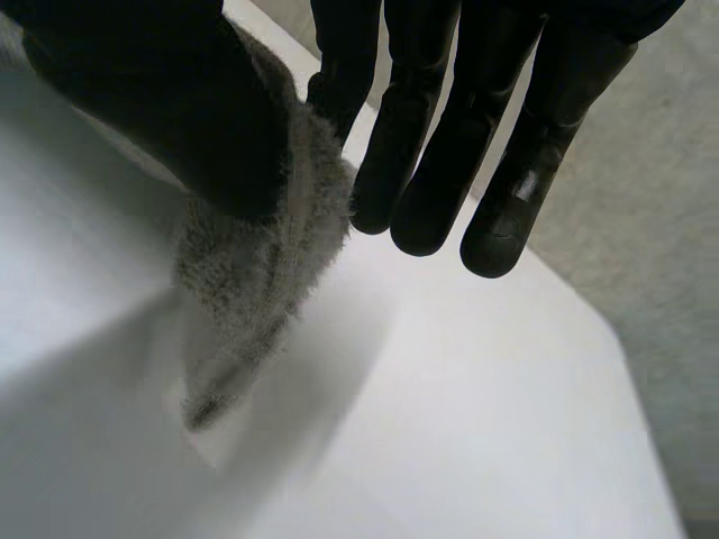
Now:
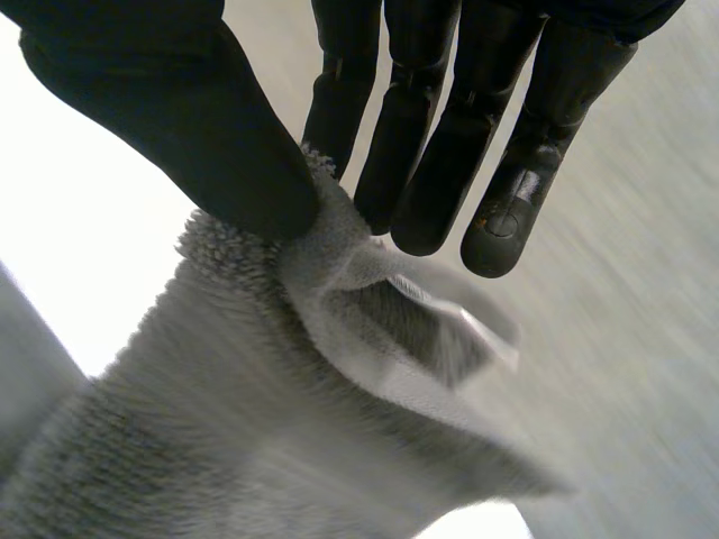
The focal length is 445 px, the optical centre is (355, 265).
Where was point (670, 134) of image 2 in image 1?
out of view
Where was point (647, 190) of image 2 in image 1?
out of view
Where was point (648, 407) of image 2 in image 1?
out of view
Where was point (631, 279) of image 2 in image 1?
out of view
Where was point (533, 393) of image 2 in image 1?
[634, 229]
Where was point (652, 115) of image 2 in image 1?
out of view
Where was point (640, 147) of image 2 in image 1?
out of view
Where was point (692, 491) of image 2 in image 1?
out of view
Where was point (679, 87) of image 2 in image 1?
out of view
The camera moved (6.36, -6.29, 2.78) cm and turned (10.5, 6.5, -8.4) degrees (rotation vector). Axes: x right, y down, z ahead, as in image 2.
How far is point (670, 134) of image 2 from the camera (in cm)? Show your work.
Same point in image 1: out of view, so can't triangulate
Depth ≈ 52.3 cm
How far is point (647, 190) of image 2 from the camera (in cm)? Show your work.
Same point in image 1: out of view, so can't triangulate
Depth ≈ 53.9 cm
